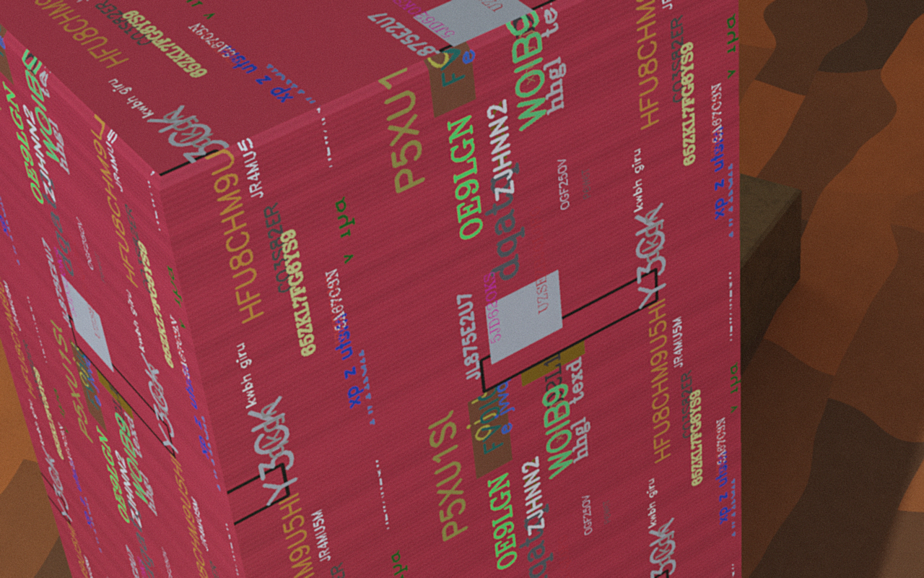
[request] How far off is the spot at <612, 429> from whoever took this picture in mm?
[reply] ~248 millimeters
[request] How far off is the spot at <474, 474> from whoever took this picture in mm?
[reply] ~237 millimeters
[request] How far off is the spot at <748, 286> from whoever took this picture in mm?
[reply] ~465 millimeters
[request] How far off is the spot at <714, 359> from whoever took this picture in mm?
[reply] ~253 millimeters
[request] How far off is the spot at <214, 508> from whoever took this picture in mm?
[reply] ~222 millimeters
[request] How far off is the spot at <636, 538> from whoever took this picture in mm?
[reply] ~262 millimeters
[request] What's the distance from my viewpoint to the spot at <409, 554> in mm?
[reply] ~237 millimeters
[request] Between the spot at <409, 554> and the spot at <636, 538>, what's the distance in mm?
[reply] ~37 millimeters
